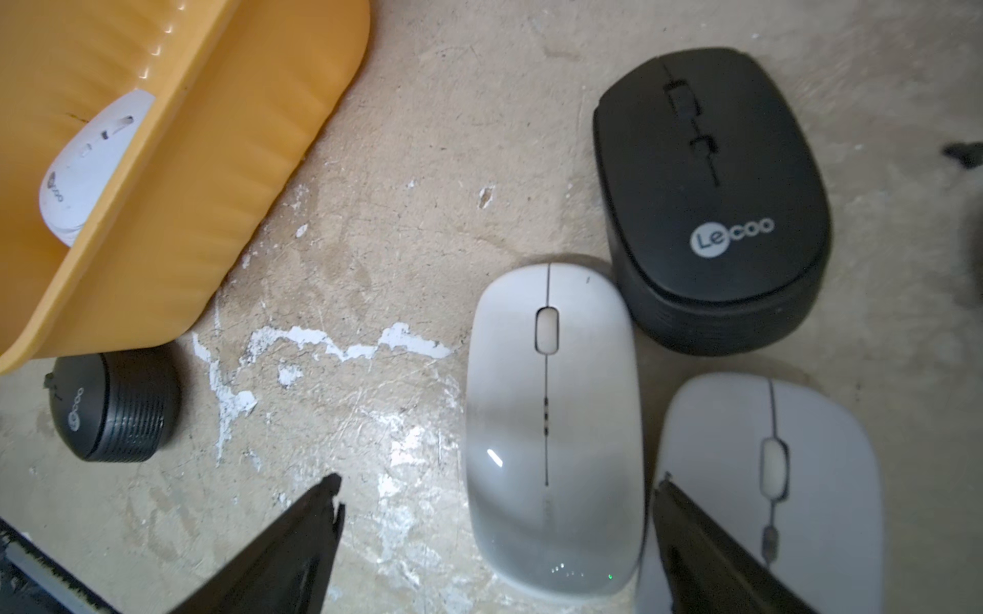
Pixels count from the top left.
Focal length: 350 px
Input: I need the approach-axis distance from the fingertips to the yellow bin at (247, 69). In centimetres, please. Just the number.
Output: 9.6
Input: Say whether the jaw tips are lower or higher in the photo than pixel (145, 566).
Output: higher
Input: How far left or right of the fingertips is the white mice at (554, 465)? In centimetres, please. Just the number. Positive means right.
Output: 2.0
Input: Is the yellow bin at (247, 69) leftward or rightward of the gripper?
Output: left
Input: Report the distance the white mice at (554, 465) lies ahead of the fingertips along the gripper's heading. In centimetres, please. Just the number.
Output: 1.5
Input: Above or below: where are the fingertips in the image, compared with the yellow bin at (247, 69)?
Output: below
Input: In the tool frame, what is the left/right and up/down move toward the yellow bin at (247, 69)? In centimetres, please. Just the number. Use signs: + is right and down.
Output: -9.6, -10.5
